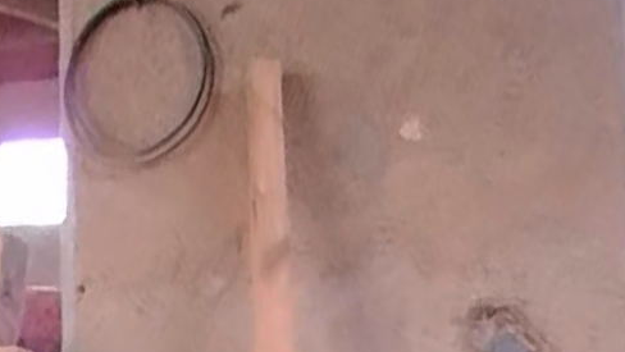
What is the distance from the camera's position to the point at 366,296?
1521 mm

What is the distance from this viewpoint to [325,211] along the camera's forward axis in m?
1.413

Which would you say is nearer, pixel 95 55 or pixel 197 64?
pixel 197 64

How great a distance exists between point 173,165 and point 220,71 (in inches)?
7.80

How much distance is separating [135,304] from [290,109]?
0.503 meters

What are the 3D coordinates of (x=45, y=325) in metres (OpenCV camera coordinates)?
(-0.504, 0.283, 1.794)

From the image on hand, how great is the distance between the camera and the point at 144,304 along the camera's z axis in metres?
1.715

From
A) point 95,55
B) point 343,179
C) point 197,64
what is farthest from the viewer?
point 95,55

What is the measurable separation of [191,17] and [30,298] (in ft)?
2.044

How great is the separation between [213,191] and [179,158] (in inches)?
5.14

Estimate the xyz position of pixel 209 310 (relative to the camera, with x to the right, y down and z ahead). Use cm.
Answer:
(-17.8, 23.2, 163.1)

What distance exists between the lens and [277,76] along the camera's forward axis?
1.528 m

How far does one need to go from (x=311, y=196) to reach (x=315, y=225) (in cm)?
4.5

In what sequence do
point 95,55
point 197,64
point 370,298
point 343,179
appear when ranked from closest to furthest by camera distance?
point 343,179 → point 370,298 → point 197,64 → point 95,55

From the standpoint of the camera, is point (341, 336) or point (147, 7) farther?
point (147, 7)

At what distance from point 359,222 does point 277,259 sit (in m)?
0.190

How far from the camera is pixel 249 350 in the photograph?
1.591 metres

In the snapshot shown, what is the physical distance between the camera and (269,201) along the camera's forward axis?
4.946 feet

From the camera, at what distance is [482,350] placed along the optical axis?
1.654 metres

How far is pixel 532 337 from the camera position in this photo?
1.597 metres

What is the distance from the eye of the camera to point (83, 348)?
1.759 meters

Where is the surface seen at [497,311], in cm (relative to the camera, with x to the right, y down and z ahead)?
(31.6, 23.2, 160.0)

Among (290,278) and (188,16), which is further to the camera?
(188,16)
